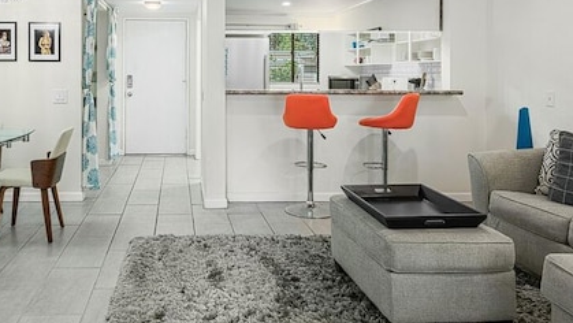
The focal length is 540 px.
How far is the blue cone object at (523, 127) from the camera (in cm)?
450.0
